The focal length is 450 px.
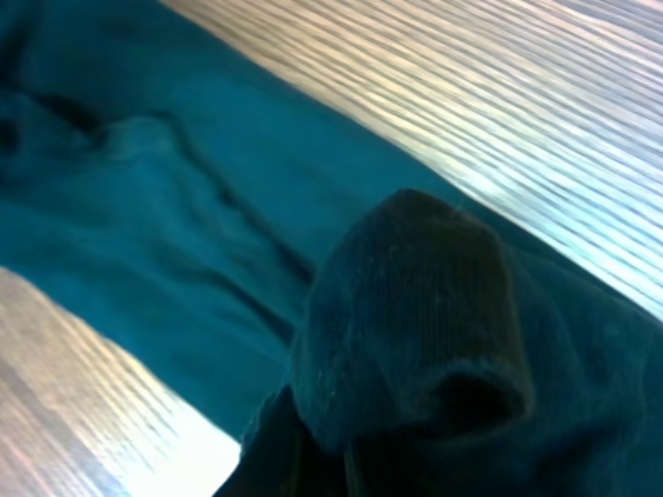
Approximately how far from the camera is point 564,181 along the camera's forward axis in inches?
6.62

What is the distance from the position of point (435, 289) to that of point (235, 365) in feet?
0.43

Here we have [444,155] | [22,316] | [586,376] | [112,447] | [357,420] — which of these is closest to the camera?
[357,420]

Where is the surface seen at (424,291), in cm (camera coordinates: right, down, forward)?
(1.8, 0.8, 8.6)

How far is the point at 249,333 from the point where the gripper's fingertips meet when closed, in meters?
0.10

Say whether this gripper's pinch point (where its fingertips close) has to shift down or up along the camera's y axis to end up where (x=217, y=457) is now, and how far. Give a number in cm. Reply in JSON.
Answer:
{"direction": "down", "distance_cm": 5.5}

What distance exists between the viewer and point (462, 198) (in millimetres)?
176

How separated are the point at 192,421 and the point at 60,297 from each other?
0.09 metres

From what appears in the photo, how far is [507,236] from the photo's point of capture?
6.72 inches

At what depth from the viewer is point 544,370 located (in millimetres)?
151

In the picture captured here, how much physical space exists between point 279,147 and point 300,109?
0.02 metres

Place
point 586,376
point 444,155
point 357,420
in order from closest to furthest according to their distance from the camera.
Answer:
1. point 357,420
2. point 586,376
3. point 444,155

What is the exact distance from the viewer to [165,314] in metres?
0.20

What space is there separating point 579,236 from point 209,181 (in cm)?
15.2

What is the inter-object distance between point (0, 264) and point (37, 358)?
56mm

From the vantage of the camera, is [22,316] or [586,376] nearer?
[586,376]

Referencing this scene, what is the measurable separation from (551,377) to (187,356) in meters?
0.15

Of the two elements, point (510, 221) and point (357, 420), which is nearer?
point (357, 420)

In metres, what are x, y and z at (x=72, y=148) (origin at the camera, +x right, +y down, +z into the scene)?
(-0.128, -0.050, 0.217)

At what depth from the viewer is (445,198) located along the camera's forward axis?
0.18 meters

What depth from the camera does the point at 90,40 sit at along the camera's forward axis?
22.4 cm

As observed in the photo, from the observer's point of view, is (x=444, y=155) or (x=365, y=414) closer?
(x=365, y=414)

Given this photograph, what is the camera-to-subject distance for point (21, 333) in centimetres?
22.4

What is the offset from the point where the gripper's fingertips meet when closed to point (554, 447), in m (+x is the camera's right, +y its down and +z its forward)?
(0.077, 0.032, 0.055)

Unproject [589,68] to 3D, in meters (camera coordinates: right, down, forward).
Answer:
(0.097, -0.068, 0.170)

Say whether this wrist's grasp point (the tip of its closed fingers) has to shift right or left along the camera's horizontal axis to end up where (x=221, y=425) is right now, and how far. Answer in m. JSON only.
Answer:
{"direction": "left", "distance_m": 0.045}

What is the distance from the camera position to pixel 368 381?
8.1 cm
